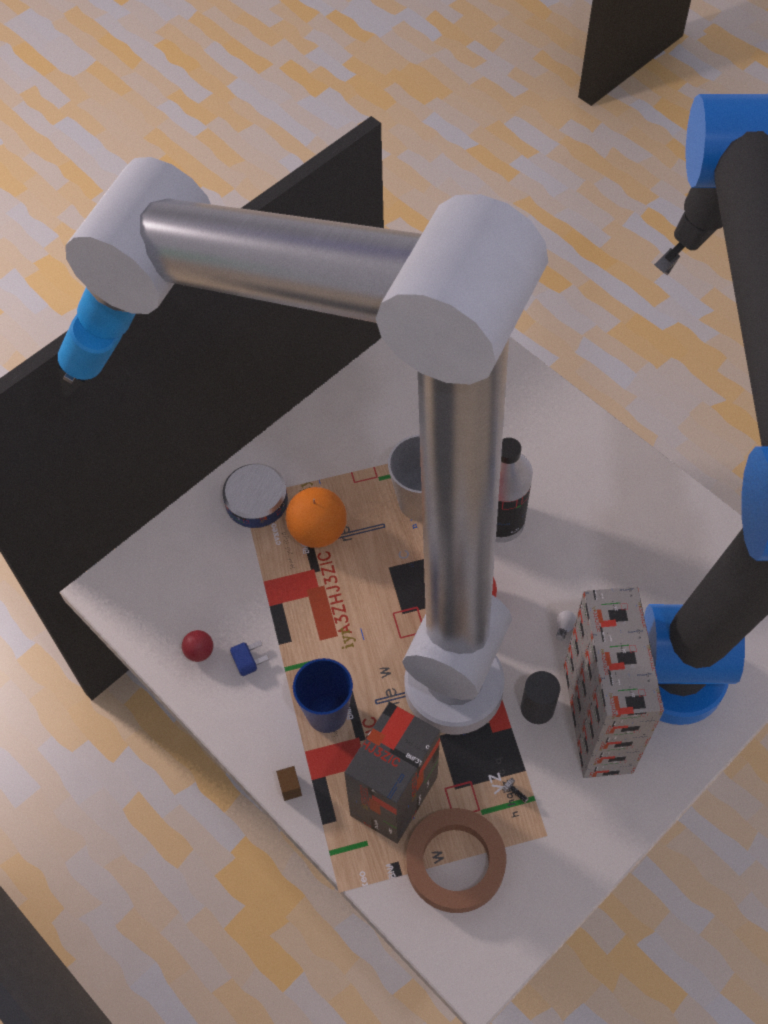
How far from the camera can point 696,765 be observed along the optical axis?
1.530 m

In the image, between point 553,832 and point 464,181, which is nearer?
point 553,832

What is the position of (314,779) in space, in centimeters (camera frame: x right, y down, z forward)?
(-8.4, 32.2, 152.9)

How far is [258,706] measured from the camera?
157.7 centimetres

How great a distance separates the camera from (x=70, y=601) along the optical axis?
165.3 cm

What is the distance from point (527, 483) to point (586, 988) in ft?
2.985

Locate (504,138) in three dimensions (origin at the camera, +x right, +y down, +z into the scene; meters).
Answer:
(0.277, -0.859, 2.926)

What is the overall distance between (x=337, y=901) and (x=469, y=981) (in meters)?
0.702

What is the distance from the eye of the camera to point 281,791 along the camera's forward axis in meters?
1.489

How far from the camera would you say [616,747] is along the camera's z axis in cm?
143.4

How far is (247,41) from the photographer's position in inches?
122.12

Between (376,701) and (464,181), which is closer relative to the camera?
(376,701)

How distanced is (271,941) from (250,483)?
2.673 feet

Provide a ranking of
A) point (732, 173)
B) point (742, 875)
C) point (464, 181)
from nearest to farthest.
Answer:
point (732, 173)
point (742, 875)
point (464, 181)

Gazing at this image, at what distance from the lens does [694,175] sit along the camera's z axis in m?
1.303

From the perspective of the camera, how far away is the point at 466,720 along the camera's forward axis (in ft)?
5.006

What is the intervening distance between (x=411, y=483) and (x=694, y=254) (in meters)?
1.309
